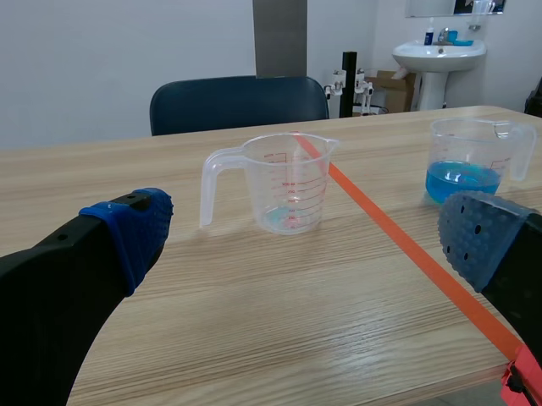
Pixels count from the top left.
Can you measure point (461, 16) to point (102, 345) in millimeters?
2838
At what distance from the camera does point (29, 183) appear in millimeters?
473
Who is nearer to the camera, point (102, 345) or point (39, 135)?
point (102, 345)
